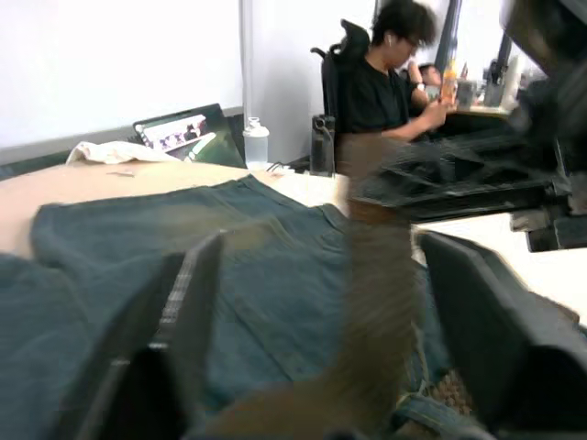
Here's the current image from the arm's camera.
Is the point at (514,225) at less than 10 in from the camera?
Yes.

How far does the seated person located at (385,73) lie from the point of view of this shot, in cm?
142.2 cm.

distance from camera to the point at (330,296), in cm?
28.9 cm.

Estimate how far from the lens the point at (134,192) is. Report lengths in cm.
50.0 cm.

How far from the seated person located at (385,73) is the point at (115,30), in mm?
985 mm.

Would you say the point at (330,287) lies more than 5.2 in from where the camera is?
Yes.

